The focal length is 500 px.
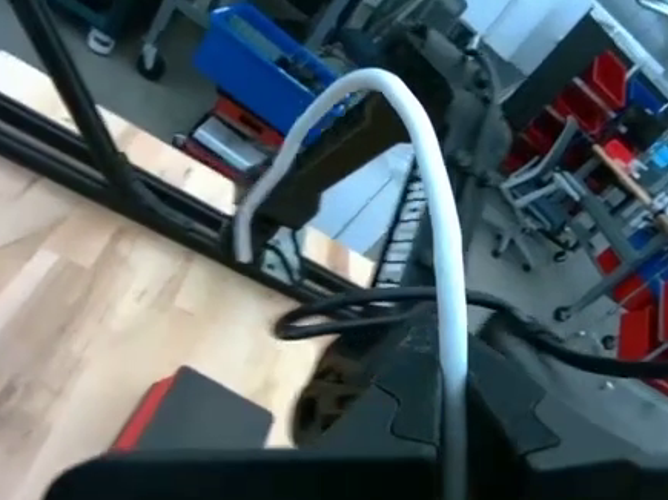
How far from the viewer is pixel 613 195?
363.8 cm

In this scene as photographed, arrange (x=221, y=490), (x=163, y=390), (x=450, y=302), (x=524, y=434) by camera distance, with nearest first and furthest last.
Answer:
(x=221, y=490) < (x=524, y=434) < (x=450, y=302) < (x=163, y=390)

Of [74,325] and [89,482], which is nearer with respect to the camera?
[89,482]

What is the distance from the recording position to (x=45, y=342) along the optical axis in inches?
17.44

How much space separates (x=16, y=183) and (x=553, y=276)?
395.6 cm

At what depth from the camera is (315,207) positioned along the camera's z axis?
22.55 inches

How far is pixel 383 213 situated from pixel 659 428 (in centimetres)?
246.3

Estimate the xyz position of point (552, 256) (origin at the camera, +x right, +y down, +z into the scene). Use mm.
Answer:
(1940, 61, 4194)

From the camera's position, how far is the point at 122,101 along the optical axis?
2.069m

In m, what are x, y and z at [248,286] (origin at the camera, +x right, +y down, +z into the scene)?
(-0.103, 0.045, 0.633)

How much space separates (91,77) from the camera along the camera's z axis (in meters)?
2.078

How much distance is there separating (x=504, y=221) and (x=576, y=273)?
0.958 meters

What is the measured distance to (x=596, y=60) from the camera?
3.832 meters

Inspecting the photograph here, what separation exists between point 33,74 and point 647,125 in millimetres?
4551

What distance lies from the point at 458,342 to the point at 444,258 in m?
0.015

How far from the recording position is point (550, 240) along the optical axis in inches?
167.83

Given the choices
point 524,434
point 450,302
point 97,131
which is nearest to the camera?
point 524,434

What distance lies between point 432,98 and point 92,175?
0.435 meters

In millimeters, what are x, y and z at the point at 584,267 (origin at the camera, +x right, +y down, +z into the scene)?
(2299, 161, 4291)

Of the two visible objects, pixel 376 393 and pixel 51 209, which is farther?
pixel 51 209

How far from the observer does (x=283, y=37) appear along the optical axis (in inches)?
81.16

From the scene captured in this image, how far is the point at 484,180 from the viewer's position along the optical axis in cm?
29.6

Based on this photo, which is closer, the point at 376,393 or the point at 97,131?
the point at 376,393
